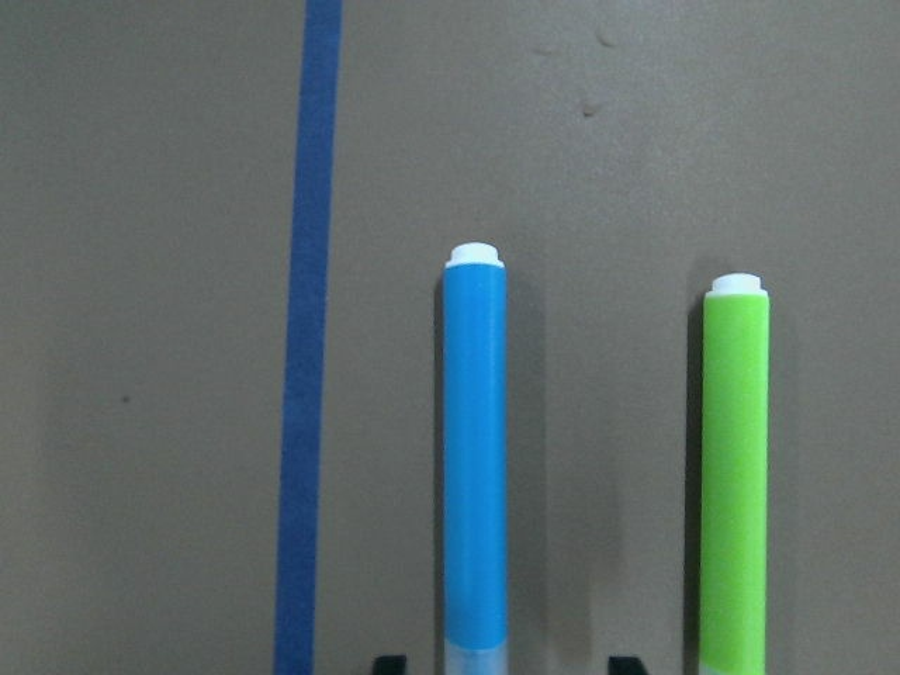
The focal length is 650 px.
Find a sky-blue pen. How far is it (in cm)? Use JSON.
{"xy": [476, 464], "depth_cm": 15.6}
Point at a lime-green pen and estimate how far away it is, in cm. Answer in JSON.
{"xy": [736, 478], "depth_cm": 15.7}
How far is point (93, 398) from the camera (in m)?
0.168
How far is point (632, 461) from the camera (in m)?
0.169
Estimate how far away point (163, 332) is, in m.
0.170
